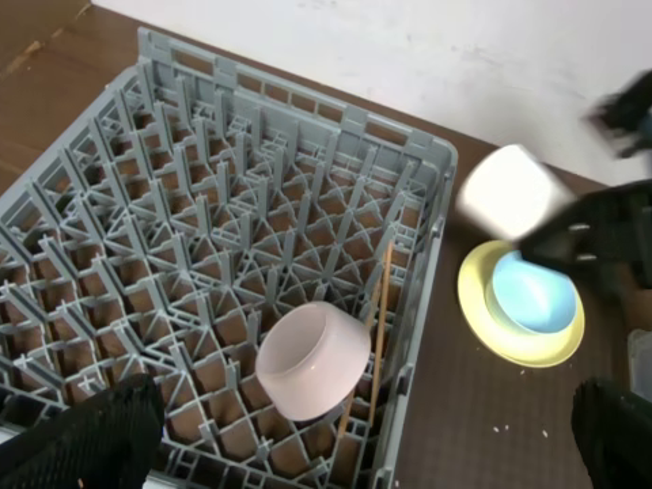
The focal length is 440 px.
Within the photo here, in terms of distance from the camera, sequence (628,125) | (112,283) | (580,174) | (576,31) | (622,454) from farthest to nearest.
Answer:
1. (580,174)
2. (576,31)
3. (112,283)
4. (628,125)
5. (622,454)

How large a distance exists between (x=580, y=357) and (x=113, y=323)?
57.6 cm

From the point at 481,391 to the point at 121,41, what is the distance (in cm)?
77.2

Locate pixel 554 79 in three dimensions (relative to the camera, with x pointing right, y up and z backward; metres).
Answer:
(0.340, 0.246, -0.626)

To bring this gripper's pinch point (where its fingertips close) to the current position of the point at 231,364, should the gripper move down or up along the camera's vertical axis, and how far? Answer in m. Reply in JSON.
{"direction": "down", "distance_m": 0.096}

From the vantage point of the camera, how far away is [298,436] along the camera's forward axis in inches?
18.20

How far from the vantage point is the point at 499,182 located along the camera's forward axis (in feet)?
1.151

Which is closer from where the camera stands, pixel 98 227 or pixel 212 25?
pixel 98 227

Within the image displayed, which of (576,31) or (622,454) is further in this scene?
(576,31)

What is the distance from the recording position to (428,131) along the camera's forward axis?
0.744 m

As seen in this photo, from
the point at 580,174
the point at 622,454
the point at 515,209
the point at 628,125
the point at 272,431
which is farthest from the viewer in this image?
the point at 580,174

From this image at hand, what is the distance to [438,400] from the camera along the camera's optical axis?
1.676 feet

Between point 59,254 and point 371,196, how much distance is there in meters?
0.395

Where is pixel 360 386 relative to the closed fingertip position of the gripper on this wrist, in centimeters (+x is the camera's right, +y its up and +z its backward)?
(3.3, -12.7, -40.4)

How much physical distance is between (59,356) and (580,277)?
1.641ft

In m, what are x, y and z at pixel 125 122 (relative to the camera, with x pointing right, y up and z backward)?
(-0.276, 0.169, -0.633)

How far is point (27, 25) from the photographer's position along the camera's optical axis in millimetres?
690

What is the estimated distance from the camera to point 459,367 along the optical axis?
535 millimetres

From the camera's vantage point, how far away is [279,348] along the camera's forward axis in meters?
0.434

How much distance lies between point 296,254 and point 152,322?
0.607ft

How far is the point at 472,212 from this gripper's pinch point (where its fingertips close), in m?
0.311

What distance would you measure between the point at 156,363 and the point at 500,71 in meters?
0.610

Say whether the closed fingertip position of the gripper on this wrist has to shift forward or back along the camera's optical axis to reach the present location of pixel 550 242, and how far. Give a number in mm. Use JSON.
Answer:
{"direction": "forward", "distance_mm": 213}

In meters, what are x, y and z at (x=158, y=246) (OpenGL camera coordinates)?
(-0.204, -0.002, -0.558)

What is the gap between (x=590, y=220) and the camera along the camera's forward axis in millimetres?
274

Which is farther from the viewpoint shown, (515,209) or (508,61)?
(508,61)

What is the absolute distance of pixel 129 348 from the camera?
1.590 feet
